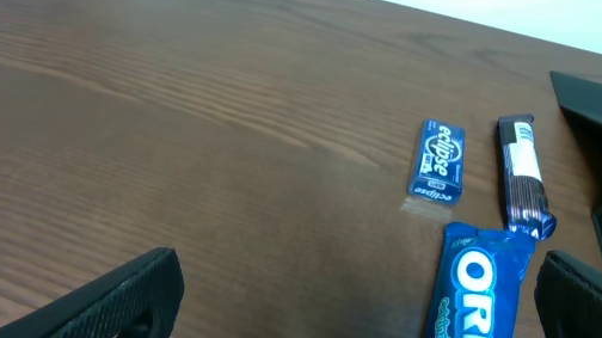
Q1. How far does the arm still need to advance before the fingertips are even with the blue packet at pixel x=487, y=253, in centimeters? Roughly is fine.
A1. ~11 centimeters.

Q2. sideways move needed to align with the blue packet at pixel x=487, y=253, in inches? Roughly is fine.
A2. 3 inches to the right.

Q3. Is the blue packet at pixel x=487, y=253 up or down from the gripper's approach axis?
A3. Down.

